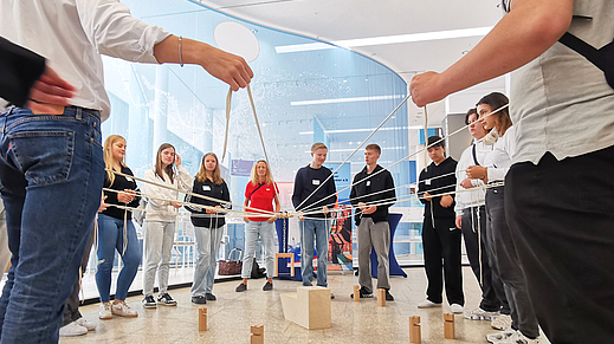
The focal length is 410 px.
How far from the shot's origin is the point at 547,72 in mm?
691

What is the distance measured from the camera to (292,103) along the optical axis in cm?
679

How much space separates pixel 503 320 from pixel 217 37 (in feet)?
15.8

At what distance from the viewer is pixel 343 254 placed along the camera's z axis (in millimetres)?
6441

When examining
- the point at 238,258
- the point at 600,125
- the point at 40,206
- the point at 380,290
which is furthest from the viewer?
the point at 238,258

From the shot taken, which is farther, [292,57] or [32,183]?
[292,57]

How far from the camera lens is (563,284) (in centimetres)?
61

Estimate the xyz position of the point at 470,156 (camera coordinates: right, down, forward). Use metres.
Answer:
(1.13, -0.10, 2.97)

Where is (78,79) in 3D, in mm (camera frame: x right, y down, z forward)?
(-463, -187, 807)

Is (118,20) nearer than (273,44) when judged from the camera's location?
Yes

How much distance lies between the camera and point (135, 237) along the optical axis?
297 centimetres

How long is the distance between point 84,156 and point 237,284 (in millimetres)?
4399

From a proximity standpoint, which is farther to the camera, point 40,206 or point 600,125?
point 40,206

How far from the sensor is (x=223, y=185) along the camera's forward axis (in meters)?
3.76

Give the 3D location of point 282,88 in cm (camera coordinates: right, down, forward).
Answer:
(-41, -135, 667)

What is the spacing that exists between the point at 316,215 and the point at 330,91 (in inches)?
137

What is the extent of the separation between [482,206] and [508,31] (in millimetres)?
2496

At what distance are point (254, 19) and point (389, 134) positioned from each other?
3156 millimetres

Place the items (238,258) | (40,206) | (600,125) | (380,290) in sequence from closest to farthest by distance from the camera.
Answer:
(600,125)
(40,206)
(380,290)
(238,258)

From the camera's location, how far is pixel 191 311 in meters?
2.98

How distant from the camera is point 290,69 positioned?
6.85 meters

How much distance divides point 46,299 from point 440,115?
10.1 m

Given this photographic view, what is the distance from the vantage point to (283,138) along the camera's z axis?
669 cm
